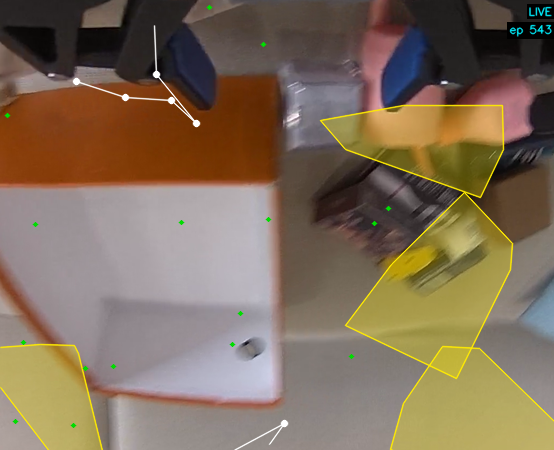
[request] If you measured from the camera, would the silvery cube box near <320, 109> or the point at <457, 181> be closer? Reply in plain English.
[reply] Looks like the silvery cube box near <320, 109>.
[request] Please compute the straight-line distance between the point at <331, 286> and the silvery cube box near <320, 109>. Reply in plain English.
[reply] Around 259 mm, point to point.
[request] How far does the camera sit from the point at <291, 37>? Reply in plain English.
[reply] About 231 mm from the camera.
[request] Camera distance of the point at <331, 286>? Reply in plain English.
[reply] The depth is 439 mm.
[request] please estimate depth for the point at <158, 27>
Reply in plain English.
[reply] Somewhere near 68 mm.
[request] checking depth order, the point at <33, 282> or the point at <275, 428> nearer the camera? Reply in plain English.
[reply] The point at <33, 282> is closer.
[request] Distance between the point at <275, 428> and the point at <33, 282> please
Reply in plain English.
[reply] About 381 mm apart.
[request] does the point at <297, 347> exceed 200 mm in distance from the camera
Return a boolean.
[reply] true
